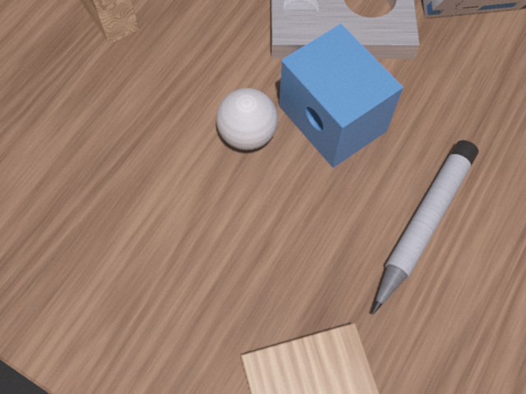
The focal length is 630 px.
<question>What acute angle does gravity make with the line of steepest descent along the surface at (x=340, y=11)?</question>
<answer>90 degrees.</answer>
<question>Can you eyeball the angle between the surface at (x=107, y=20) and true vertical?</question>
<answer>0 degrees.</answer>
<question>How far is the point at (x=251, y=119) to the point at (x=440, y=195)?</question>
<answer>136 millimetres.</answer>
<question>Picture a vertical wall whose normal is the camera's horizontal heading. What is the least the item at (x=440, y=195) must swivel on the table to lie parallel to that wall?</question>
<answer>58 degrees.</answer>
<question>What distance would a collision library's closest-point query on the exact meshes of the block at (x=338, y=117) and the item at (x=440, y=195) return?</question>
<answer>47 millimetres.</answer>
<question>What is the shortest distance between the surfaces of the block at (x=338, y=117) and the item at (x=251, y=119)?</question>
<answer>11 millimetres.</answer>
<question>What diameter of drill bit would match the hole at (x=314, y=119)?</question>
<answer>19 millimetres.</answer>
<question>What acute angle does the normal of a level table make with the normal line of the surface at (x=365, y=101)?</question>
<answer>0 degrees.</answer>
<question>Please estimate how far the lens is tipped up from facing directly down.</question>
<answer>24 degrees.</answer>
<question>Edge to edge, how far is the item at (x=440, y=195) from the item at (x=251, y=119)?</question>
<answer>110 millimetres.</answer>
